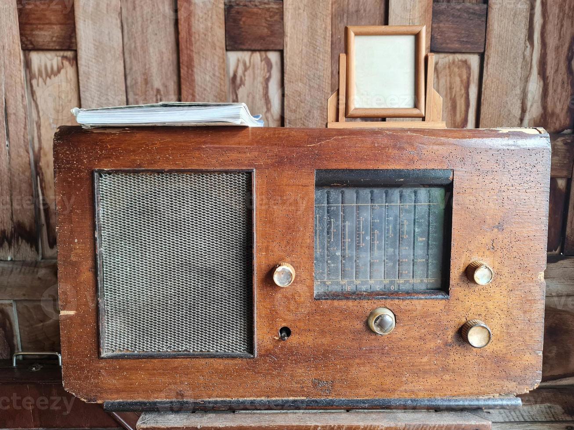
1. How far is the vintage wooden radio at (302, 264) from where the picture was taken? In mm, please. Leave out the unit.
541
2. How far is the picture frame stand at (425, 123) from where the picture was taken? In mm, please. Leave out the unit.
580
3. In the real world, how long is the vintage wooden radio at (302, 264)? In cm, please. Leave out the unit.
53.9
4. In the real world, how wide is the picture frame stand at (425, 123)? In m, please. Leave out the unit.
0.140
